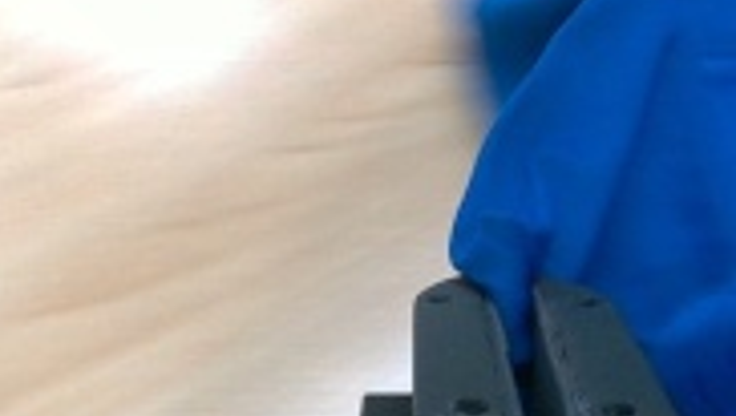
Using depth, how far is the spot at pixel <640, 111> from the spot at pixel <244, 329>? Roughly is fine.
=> 9 cm
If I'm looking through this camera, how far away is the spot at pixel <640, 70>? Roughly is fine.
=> 17 cm
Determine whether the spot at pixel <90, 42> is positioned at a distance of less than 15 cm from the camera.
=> No
